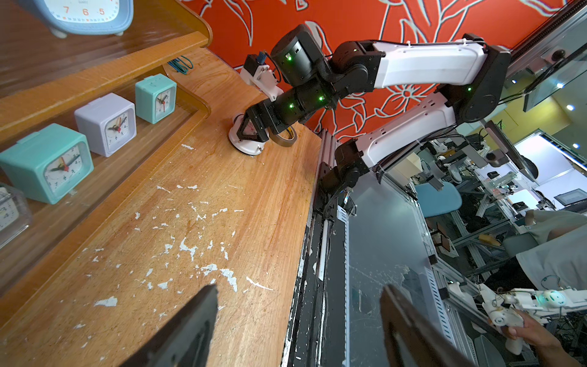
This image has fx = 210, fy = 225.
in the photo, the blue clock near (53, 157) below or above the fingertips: above
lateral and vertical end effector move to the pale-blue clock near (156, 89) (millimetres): left by 226, up by 57
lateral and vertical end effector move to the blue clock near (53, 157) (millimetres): left by 246, up by 11
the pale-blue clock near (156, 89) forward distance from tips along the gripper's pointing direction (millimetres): 293
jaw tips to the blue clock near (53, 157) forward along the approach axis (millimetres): 132
